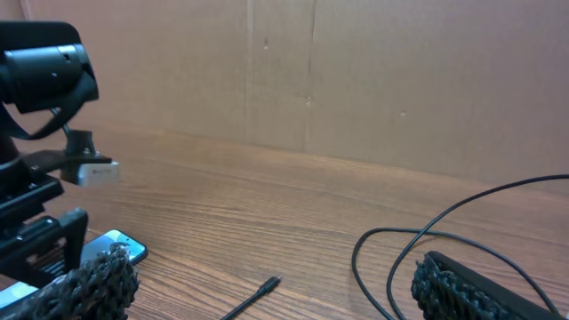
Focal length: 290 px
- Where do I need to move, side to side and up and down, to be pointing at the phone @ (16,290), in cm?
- Left 27.9 cm; down 17.8 cm.
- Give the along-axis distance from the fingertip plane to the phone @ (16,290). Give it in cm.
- Approx. 14.2 cm.
